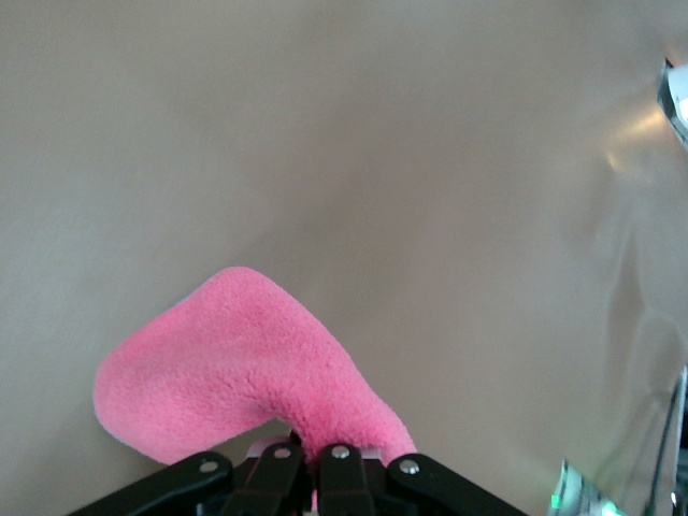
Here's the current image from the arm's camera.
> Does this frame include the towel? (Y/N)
Y
